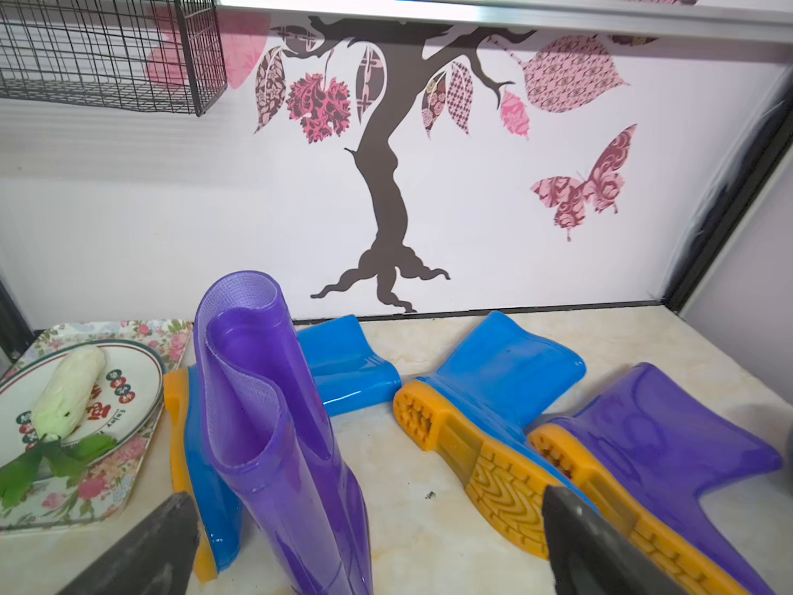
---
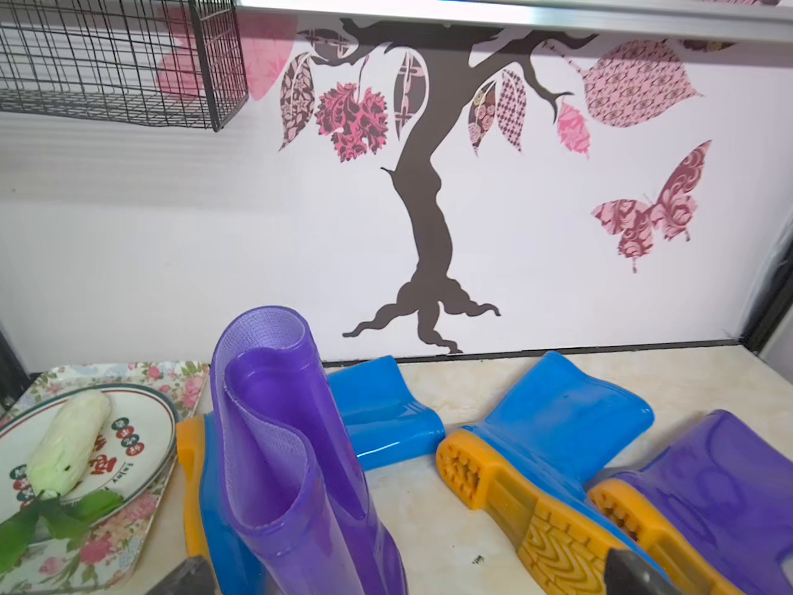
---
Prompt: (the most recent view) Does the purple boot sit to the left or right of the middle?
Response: Right.

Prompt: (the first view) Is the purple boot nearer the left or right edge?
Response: Right.

